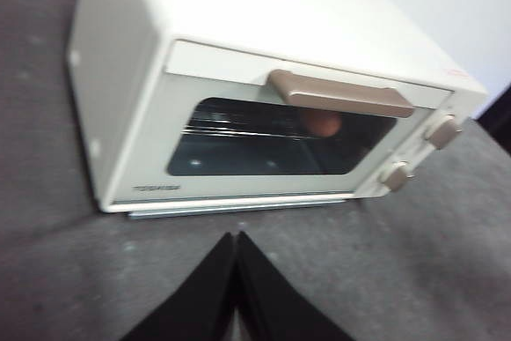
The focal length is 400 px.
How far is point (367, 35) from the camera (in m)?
0.362
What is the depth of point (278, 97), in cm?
29.3
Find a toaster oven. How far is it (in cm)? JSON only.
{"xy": [248, 79], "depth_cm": 26.7}
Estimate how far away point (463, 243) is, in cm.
58.1
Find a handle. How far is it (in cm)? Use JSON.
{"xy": [301, 91], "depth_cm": 26.3}
